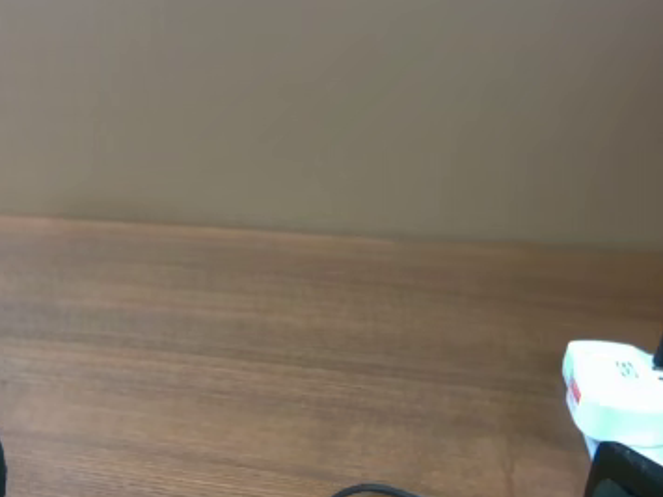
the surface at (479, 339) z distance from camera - 18 in.
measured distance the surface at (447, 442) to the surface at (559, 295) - 9 in.
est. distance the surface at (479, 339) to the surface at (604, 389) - 6 in.
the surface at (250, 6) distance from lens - 22 in.
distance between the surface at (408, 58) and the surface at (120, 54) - 11 in.
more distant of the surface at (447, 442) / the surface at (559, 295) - The surface at (559, 295).
